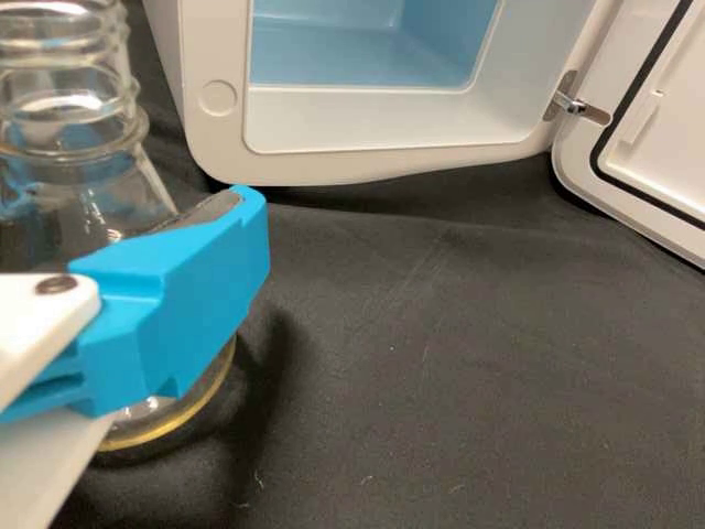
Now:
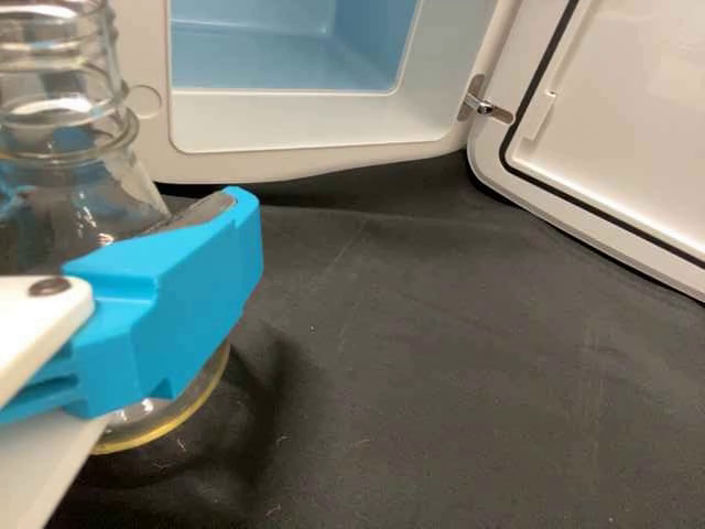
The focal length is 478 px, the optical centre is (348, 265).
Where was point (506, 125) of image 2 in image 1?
[600, 126]
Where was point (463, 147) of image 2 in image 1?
[547, 149]
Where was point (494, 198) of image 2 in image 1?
[580, 207]
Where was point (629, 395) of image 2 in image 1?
out of view
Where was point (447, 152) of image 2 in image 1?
[529, 155]
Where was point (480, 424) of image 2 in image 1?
[586, 470]
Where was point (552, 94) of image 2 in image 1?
[658, 93]
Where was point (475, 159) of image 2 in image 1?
[560, 163]
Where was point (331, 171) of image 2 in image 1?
[404, 174]
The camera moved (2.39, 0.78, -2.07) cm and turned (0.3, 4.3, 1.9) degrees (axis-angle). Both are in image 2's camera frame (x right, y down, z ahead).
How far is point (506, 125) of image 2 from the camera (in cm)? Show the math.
Same point in image 1: (600, 126)
Lens distortion: small
Without the rotation = (600, 126) rotated by (-0.3, -4.3, -1.9) degrees = (551, 126)
Shift in x = 551 - 506 = 45 px
Pixels from centre = 551 - 348 = 203 px
Depth = (focal length * move right - pixels from centre * move ahead) / shift = (478 * 2.39 - 203 * (-2.07)) / 45 = (1142.42 - (-420.21)) / 45 = 1562.63 / 45 = 34.7 cm
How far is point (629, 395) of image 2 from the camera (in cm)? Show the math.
Same point in image 1: out of view, so can't triangulate
Estimated depth ≈ 25.9 cm
